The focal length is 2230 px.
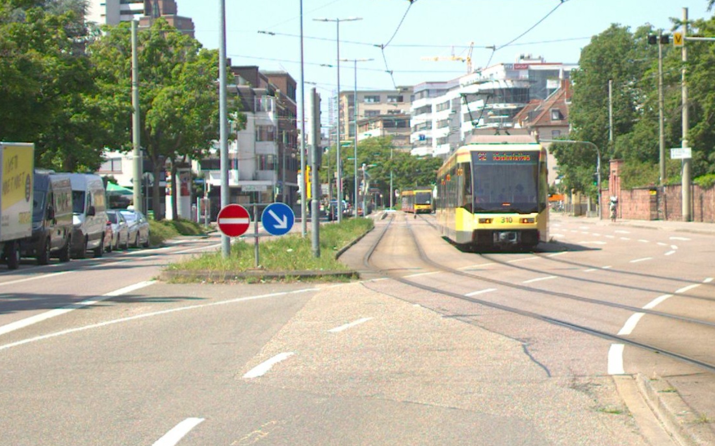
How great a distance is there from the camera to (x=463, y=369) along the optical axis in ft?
61.2

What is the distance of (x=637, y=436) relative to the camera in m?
13.5

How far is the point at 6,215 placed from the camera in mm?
52640

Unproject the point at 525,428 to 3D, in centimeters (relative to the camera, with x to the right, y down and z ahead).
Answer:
(108, 131, 1426)

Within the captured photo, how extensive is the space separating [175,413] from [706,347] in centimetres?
666

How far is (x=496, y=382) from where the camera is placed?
56.7 feet

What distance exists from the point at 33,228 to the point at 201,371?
3709cm

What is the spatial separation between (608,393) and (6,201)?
125 feet

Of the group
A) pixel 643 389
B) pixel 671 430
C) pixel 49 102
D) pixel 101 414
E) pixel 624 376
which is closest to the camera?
pixel 671 430

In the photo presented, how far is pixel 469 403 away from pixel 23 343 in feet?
25.9

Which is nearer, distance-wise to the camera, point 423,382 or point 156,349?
point 423,382

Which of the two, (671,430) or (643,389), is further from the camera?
(643,389)

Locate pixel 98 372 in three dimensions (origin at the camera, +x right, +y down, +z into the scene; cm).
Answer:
(-221, 126, 1910)

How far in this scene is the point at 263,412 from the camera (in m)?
15.3

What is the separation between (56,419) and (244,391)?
2.18 meters

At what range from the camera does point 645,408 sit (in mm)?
15284

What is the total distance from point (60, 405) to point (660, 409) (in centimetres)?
430

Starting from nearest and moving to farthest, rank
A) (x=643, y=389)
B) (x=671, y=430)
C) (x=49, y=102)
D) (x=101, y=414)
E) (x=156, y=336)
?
(x=671, y=430) < (x=101, y=414) < (x=643, y=389) < (x=156, y=336) < (x=49, y=102)

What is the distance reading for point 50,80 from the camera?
199 feet

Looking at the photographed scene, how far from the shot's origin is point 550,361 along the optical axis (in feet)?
63.3

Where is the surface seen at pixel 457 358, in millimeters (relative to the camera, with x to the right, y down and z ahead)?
(898, 1200, 19898)

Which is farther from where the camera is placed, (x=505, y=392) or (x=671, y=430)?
(x=505, y=392)

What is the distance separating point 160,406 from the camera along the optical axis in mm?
15927
